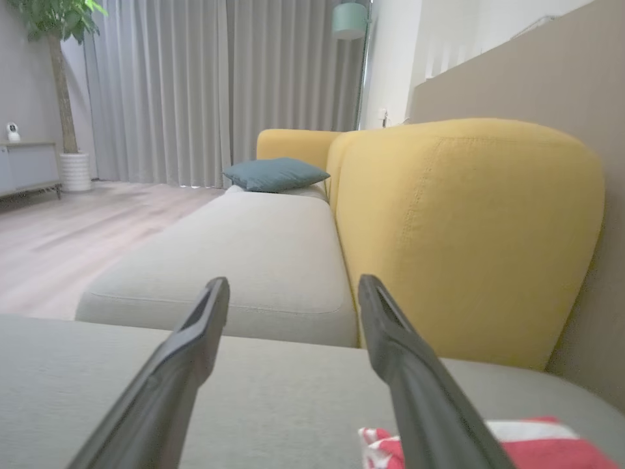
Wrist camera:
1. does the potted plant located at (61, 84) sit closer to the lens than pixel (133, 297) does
no
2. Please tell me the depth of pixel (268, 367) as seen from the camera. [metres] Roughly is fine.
0.4 metres
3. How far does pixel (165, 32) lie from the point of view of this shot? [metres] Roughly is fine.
3.4 metres
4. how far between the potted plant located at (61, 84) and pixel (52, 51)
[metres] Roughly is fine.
0.3 metres
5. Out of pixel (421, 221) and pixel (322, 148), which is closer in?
pixel (421, 221)
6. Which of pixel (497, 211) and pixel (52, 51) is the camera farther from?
pixel (52, 51)
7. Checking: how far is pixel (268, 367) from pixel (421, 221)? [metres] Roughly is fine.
0.3 metres
